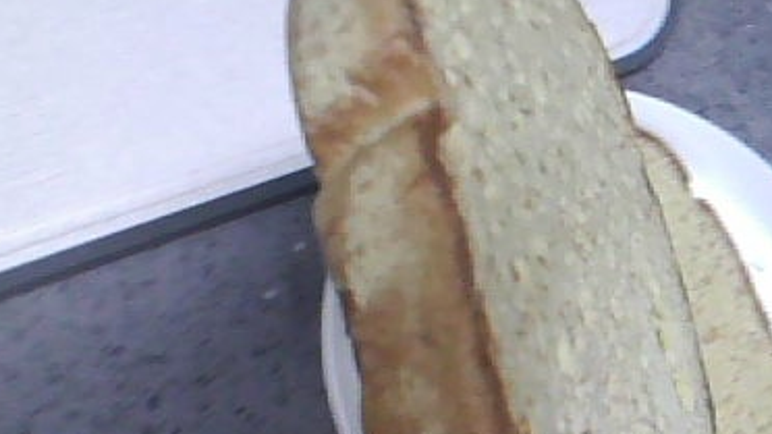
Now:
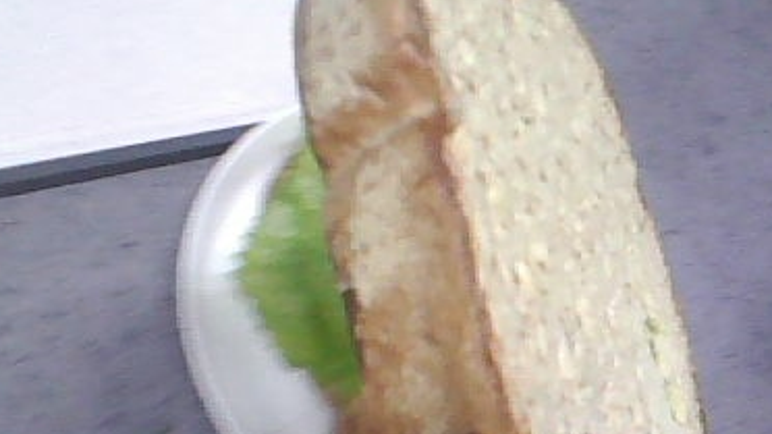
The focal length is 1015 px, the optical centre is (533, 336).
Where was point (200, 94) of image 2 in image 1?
hidden
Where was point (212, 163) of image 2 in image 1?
hidden
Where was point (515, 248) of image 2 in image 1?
moved
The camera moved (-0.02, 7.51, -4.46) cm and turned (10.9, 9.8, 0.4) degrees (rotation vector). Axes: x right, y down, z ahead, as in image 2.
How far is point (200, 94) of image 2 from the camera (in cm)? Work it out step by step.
In image 1: hidden, so can't triangulate
Estimated depth ≈ 36.2 cm
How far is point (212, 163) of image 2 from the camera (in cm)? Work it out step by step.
In image 1: hidden, so can't triangulate
Estimated depth ≈ 35.9 cm
